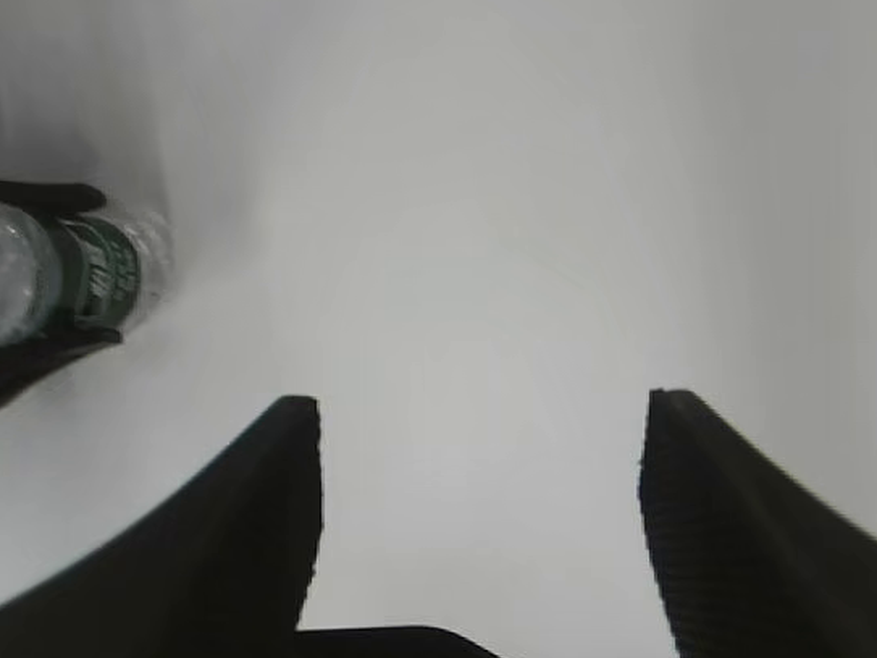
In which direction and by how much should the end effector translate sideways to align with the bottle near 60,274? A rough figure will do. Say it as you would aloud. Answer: six inches to the left
